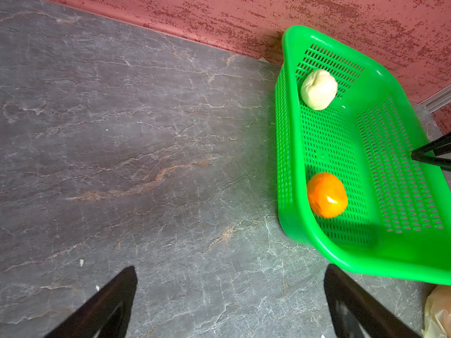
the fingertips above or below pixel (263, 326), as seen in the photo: above
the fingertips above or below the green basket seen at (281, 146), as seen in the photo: below
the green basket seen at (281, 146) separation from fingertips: 221 mm
